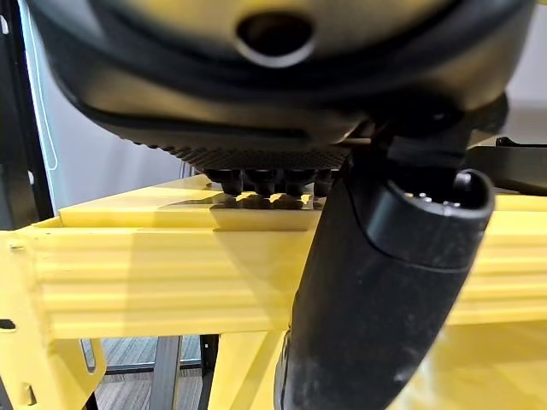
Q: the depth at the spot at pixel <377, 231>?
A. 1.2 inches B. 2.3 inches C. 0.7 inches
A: B
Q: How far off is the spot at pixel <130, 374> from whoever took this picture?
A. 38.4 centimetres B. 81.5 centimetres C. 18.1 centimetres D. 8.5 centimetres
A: B
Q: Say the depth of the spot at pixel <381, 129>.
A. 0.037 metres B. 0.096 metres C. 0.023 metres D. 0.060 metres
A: D
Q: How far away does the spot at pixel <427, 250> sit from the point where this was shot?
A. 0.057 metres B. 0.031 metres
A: A
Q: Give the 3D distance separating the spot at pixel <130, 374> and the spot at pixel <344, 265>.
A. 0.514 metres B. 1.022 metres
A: B
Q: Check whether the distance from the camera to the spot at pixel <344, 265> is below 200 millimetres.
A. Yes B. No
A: A
